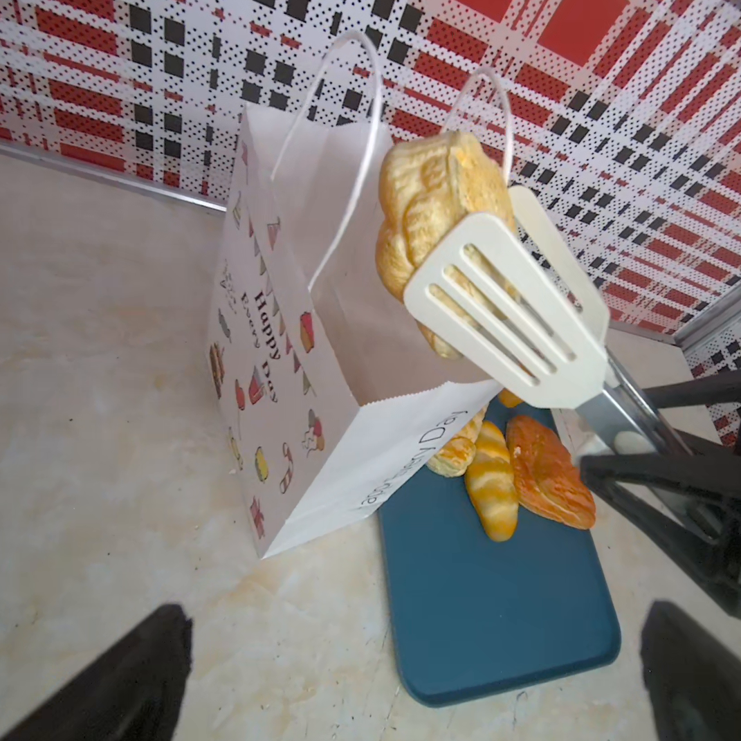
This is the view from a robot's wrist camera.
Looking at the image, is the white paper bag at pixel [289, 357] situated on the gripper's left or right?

left

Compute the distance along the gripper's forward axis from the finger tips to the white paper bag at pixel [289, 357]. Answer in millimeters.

194mm

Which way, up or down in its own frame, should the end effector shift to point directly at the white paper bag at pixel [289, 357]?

down

